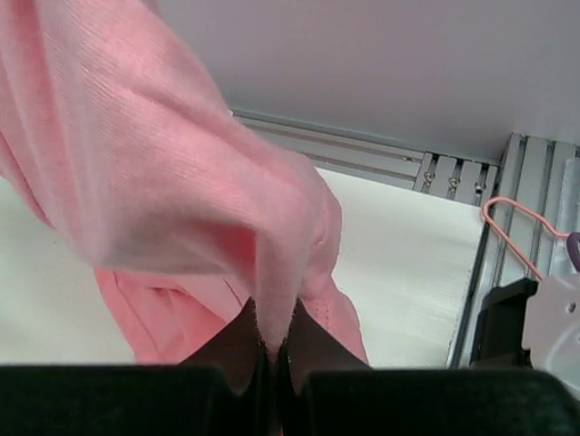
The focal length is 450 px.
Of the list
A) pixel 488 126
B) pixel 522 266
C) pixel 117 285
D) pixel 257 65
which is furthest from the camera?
pixel 257 65

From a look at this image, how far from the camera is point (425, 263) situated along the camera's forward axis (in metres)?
0.471

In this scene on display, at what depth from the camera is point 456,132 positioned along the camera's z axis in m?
0.567

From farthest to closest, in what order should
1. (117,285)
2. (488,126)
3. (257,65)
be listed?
(257,65) > (488,126) > (117,285)

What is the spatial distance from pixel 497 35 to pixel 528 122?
0.119 metres

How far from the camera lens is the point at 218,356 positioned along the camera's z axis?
84 mm

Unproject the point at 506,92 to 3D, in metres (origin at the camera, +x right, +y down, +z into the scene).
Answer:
(0.239, -0.138, 0.500)

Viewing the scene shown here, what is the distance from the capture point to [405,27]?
1.589 ft

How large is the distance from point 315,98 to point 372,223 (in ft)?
0.685

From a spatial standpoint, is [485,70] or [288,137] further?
[288,137]

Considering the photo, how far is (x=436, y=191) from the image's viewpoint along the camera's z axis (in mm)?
537

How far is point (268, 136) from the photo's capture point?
0.637m

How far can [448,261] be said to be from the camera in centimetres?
46.8

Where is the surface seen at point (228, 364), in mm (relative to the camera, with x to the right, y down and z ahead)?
(-11, 27, 79)

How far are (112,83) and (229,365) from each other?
68mm

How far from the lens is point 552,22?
1.388 feet

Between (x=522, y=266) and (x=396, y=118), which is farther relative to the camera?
(x=396, y=118)

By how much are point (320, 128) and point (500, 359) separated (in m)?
0.432

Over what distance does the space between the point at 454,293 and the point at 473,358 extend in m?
0.154

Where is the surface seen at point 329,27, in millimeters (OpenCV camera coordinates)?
(45, -218, 520)

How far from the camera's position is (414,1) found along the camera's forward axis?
45.8 cm

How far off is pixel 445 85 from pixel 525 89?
84mm

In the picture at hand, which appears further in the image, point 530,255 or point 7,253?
point 7,253
